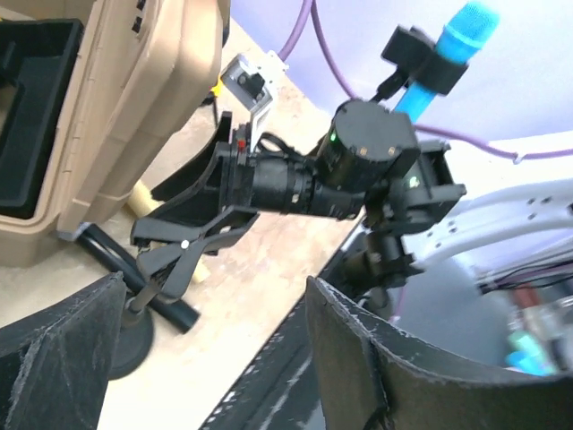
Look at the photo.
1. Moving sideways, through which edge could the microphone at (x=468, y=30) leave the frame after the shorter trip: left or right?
right
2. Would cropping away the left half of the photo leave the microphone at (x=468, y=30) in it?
yes
